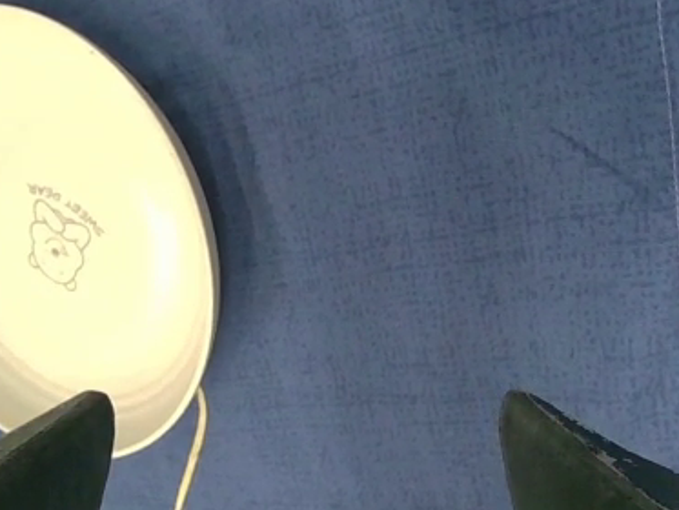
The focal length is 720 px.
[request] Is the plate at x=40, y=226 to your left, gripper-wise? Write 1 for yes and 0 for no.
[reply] 1
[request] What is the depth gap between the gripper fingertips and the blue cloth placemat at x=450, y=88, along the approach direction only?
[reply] Approximately 12.2 centimetres.
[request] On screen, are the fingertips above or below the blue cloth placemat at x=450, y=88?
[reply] Below.
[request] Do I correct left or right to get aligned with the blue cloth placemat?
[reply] Right.
